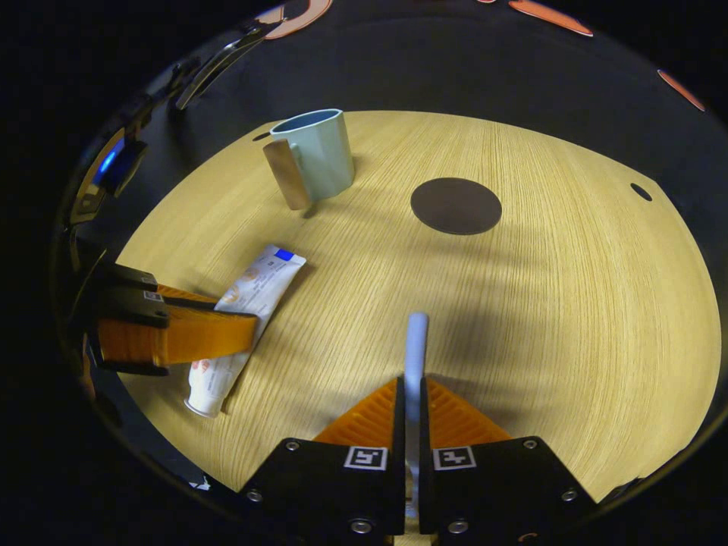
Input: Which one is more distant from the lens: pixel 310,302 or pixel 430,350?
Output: Pixel 310,302
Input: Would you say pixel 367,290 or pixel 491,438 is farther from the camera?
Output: Pixel 367,290
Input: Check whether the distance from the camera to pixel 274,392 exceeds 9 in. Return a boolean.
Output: False
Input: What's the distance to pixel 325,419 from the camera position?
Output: Roughly 4.8 in
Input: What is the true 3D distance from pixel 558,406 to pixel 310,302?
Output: Roughly 7.5 in
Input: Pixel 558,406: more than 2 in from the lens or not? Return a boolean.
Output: True
